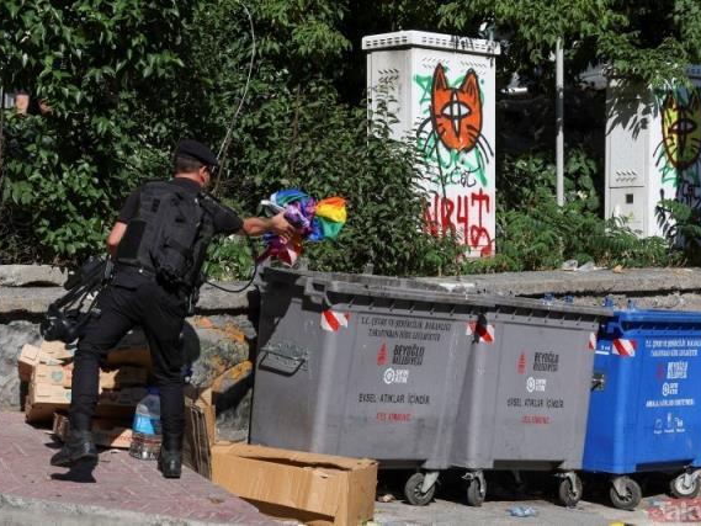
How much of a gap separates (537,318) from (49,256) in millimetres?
3247

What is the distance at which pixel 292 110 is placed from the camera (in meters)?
18.4

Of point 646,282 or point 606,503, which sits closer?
point 606,503

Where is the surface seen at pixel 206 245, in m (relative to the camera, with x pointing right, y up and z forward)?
(-0.73, 0.09, 11.76)

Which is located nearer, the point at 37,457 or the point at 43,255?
the point at 37,457

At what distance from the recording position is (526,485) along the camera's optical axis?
15.0 metres

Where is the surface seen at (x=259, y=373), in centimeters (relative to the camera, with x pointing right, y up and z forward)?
(-52, -64, 1328)

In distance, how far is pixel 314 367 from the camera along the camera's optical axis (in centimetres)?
1247

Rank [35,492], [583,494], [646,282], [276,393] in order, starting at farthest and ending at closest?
[646,282] → [583,494] → [276,393] → [35,492]

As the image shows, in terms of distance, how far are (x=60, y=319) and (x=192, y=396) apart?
1.19 metres

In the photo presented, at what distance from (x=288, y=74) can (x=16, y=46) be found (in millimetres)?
5722

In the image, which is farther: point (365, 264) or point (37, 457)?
point (365, 264)

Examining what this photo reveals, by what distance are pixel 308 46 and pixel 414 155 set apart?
2.03 m

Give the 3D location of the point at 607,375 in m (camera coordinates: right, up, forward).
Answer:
(1.61, -0.70, 14.51)

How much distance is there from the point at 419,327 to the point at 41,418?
2250 mm

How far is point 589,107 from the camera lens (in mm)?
25434

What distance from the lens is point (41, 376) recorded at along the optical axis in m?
12.8

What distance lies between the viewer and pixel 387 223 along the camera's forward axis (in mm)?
16744

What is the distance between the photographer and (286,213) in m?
12.8

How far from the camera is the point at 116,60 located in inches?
586

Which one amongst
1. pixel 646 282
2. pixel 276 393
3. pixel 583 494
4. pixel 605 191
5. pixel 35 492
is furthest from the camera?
pixel 605 191

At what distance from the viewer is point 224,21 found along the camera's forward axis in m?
19.3

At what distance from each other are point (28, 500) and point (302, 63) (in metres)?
9.96
